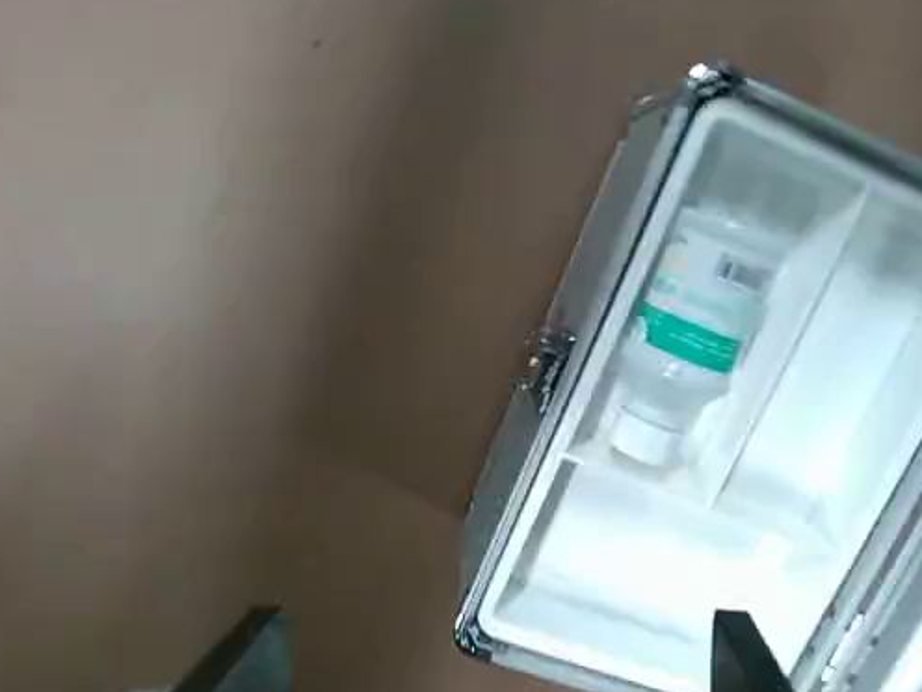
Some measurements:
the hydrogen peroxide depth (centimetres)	26.6
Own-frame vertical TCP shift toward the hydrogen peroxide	up
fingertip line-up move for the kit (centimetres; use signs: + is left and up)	-11.4, 0.7
